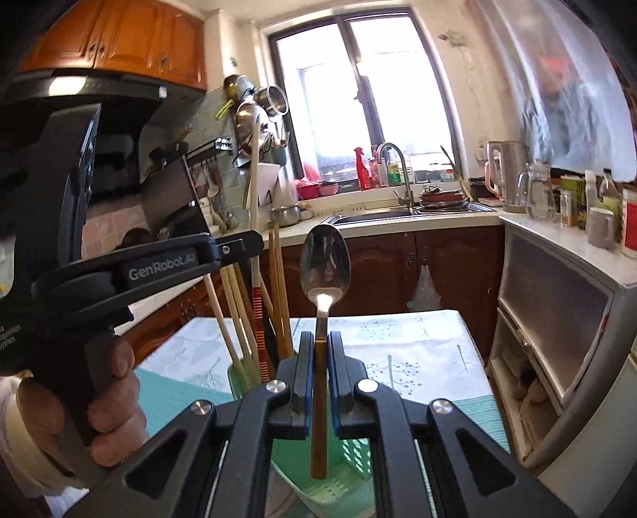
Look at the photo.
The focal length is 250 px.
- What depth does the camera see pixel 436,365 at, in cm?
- The depth is 31.2 cm.
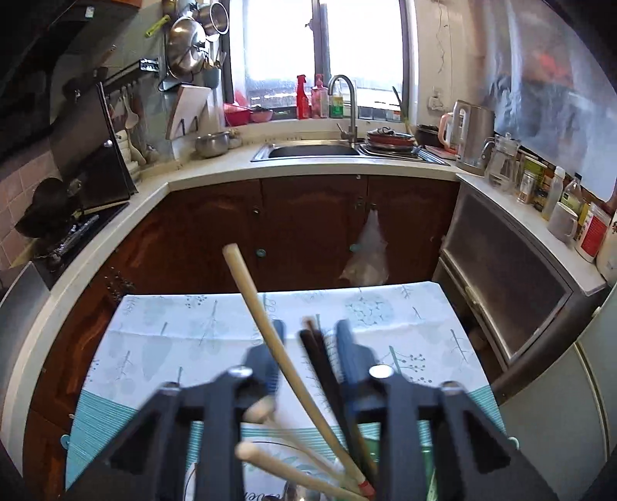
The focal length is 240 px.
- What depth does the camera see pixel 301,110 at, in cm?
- The depth is 104.9 cm.
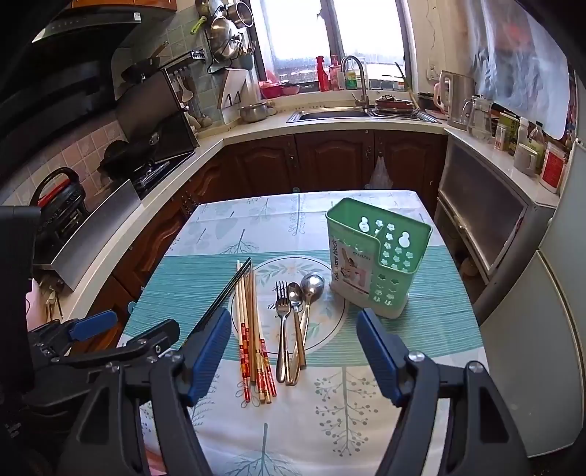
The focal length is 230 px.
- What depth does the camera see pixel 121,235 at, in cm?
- The depth is 44.5 cm.
